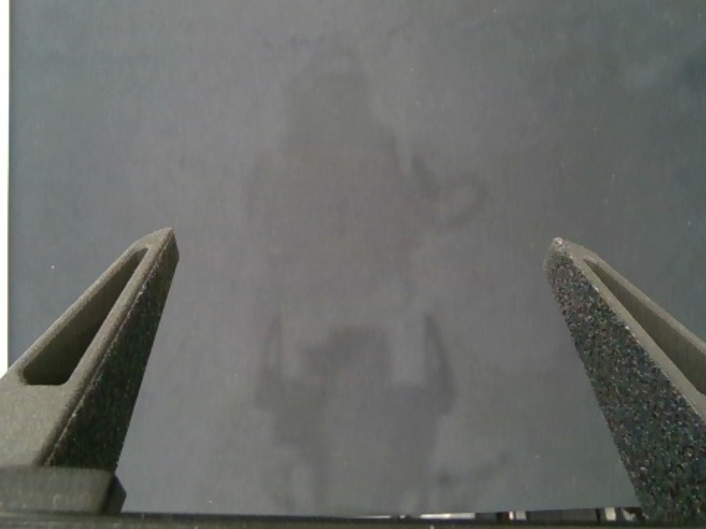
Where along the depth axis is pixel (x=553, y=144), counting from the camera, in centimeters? 34.7 centimeters from the camera.
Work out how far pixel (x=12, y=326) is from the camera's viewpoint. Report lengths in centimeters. Roughly 32.5 centimeters from the viewpoint.
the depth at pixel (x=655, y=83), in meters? It's roughly 0.352 meters from the lens.
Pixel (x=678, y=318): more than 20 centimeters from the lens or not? yep
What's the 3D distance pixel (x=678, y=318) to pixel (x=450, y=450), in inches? Close to 7.1 inches.
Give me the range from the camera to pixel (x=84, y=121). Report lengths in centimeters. Estimated at 34.1 centimeters.
